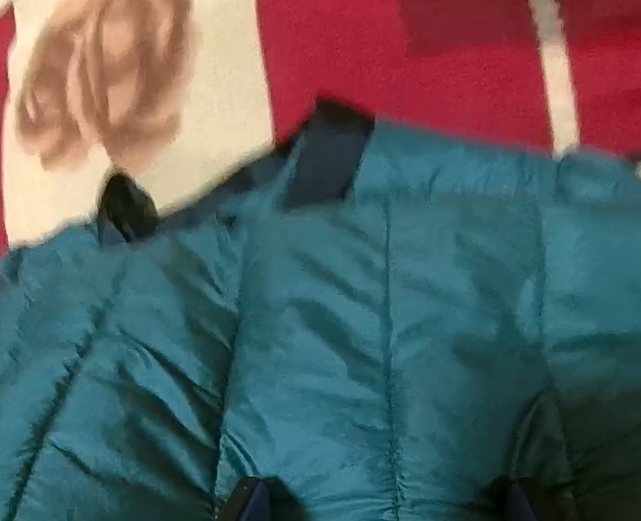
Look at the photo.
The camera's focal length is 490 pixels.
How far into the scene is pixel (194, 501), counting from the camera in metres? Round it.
From the look of it, pixel (194, 501) is 0.12 m from the camera.

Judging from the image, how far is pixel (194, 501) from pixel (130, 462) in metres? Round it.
Measured in 3D, the distance from pixel (194, 501) to pixel (130, 462) is 0.02 m.

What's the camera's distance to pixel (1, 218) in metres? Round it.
Pixel (1, 218) is at a depth of 0.36 m.

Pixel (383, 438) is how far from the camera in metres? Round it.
The range from the camera to pixel (383, 438) is 0.11 m.

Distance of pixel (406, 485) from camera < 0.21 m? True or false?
True.

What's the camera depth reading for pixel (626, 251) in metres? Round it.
The depth of pixel (626, 251) is 0.14 m.

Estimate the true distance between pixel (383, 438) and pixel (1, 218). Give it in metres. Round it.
The 3D distance between pixel (383, 438) and pixel (1, 218) comes to 0.39 m.

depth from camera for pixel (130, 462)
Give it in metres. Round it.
From the viewpoint of this photo, pixel (130, 462) is 0.12 m away.

